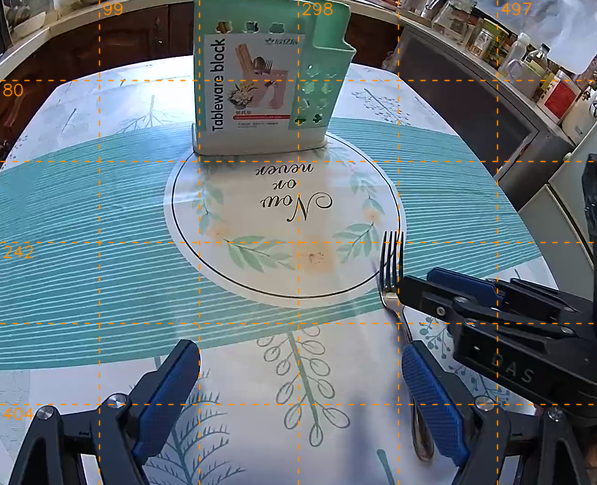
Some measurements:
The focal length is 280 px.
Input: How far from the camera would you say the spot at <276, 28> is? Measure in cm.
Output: roughly 15.5 cm
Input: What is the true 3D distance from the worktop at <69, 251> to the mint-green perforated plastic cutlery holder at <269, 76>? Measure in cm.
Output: roughly 19.9 cm
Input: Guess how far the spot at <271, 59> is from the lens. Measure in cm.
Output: roughly 17.5 cm
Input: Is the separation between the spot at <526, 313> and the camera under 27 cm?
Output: yes
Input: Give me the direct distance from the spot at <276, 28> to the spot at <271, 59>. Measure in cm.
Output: roughly 2.6 cm
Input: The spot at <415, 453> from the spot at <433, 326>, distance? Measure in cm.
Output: roughly 9.4 cm
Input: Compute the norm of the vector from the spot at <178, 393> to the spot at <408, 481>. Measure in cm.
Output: roughly 15.2 cm
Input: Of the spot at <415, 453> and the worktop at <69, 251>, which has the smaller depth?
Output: the spot at <415, 453>
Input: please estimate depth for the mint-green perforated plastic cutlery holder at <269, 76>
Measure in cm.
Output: roughly 18.7 cm
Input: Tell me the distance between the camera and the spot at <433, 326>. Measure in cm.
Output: roughly 18.7 cm
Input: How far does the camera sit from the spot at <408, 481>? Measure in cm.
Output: roughly 12.0 cm
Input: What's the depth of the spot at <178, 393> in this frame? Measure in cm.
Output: roughly 8.6 cm
